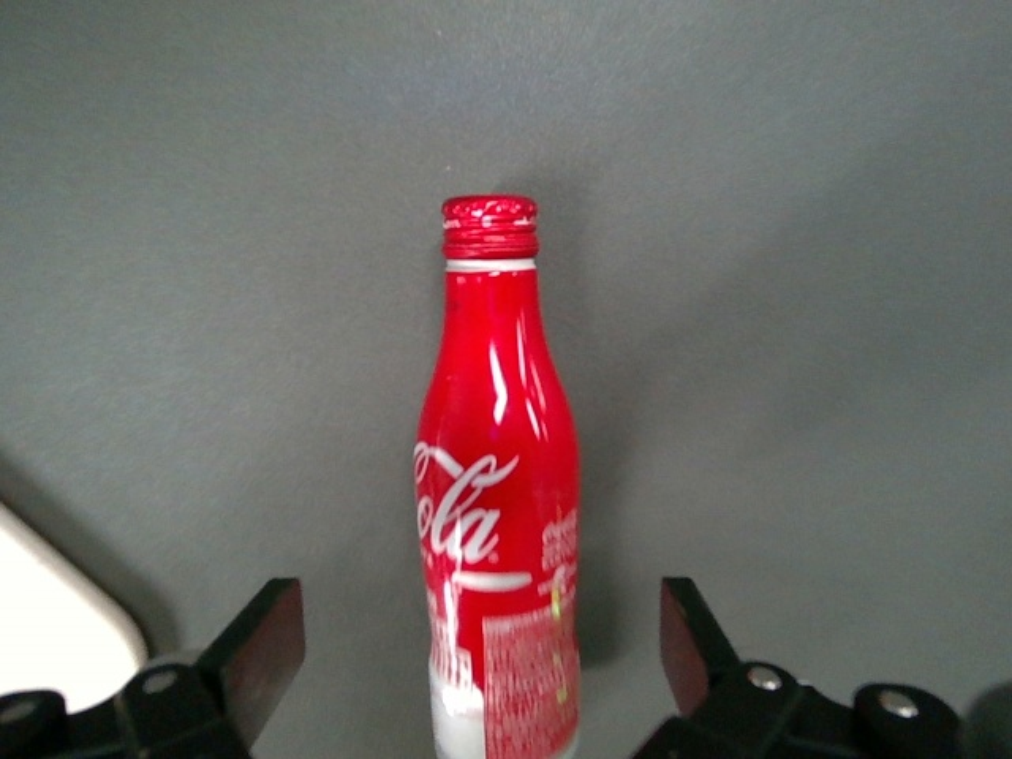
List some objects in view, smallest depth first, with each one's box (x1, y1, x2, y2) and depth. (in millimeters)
- red coca-cola bottle: [414, 196, 579, 759]; 159 mm
- white plastic object: [0, 503, 147, 713]; 219 mm

